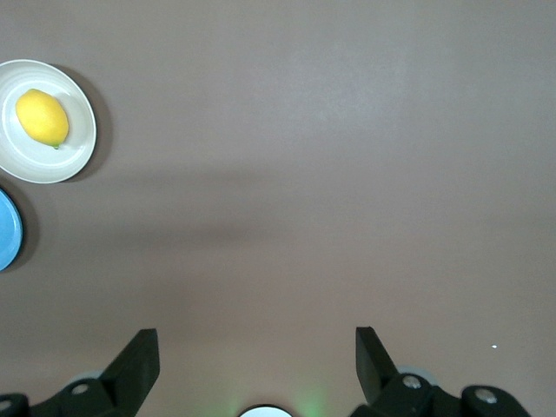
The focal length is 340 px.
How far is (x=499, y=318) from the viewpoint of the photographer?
0.672m

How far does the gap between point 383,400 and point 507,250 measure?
2.222 ft

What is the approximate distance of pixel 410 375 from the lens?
107 mm

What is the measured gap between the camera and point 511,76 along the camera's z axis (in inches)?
22.17

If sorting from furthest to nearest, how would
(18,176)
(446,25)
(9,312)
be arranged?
(9,312), (18,176), (446,25)

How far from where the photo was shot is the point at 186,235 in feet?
2.058

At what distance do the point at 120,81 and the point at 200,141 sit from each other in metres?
0.164

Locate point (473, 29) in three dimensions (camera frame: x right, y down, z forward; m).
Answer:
(0.316, -0.295, 0.546)

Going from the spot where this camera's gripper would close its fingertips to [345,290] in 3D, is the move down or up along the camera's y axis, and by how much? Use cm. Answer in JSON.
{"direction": "down", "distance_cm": 9.8}

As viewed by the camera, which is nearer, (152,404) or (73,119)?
(73,119)

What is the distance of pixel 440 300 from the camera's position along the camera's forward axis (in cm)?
66.2

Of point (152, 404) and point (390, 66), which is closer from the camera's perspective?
point (390, 66)

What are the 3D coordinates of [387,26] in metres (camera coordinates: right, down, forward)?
(0.174, -0.300, 0.544)

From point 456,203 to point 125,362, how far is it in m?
0.628

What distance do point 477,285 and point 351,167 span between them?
0.348 metres

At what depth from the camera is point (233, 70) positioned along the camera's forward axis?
560 mm

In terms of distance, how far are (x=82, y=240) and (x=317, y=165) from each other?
0.461 m

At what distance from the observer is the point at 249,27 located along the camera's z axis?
54.4 centimetres

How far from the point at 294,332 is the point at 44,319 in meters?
0.501

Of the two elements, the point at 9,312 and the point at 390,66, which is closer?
the point at 390,66

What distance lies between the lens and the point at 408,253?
0.638 m

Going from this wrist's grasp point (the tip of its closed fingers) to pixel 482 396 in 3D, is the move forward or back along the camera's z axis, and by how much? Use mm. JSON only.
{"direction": "back", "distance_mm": 69}

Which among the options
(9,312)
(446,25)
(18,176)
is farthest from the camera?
(9,312)

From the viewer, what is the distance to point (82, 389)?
0.334ft

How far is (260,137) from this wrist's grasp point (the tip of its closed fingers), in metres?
0.462

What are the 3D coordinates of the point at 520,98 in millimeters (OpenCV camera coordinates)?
(413, -191, 571)

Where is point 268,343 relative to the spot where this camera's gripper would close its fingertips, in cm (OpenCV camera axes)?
(-1.4, 21.2, 51.8)
